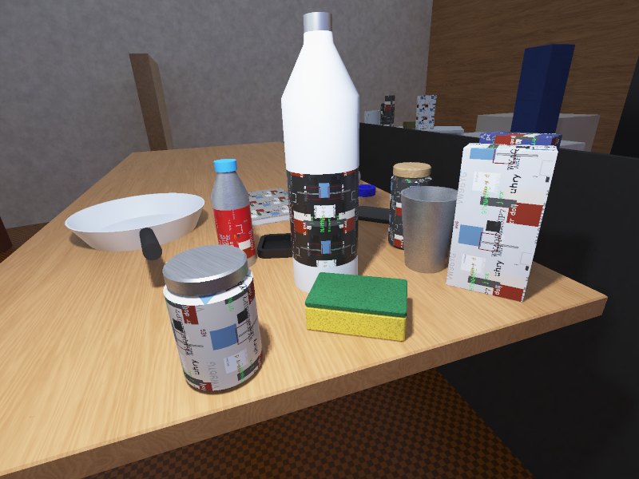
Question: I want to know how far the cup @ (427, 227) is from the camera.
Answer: The cup @ (427, 227) is at a depth of 43.9 cm.

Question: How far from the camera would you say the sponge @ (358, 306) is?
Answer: The z-distance from the camera to the sponge @ (358, 306) is 34.3 cm.

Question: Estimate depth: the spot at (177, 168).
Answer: From where the picture was taken, the spot at (177, 168) is about 128.0 cm away.

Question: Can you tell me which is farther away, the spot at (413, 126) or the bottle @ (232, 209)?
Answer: Measured from the camera, the farther of the spot at (413, 126) and the bottle @ (232, 209) is the spot at (413, 126).

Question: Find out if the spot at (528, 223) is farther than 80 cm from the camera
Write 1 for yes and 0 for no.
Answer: 0

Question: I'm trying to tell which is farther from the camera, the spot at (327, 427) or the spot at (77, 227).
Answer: When the spot at (327, 427) and the spot at (77, 227) are compared by camera distance, the farther is the spot at (327, 427).

